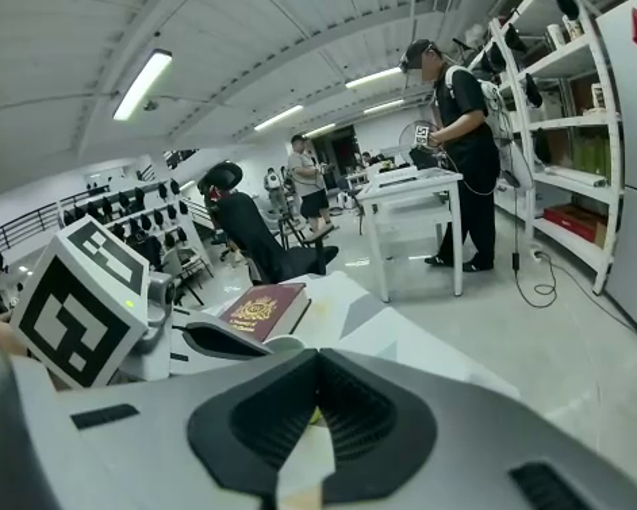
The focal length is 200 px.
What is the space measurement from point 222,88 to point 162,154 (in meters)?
1.845

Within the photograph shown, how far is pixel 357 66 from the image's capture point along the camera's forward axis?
3.031 m

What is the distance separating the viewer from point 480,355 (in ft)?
2.638

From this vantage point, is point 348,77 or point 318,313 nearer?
point 318,313

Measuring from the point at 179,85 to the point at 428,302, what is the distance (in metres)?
3.911

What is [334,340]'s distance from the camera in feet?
0.954

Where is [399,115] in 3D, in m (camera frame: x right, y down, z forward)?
(1.964, -3.363, 4.119)

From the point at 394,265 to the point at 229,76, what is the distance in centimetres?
351.5

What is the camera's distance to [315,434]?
181 millimetres

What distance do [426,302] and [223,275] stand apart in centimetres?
298.6

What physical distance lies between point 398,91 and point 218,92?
3973 millimetres

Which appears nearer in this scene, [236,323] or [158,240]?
[236,323]

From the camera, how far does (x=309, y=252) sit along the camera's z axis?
1468 millimetres

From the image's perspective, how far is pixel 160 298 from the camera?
0.121 metres

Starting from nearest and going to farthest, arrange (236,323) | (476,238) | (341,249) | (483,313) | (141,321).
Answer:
(141,321) < (236,323) < (483,313) < (476,238) < (341,249)

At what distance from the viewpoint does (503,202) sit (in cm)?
173.7

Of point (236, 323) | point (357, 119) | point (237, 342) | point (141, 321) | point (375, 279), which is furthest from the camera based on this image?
point (357, 119)

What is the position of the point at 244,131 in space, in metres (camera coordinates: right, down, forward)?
(-1.816, -2.990, 4.310)

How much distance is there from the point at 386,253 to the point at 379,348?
79.67 inches

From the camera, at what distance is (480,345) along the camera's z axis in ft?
2.776

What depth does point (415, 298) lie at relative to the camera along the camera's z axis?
4.500 ft

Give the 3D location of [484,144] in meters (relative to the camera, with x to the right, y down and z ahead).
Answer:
(0.966, -0.638, 0.885)
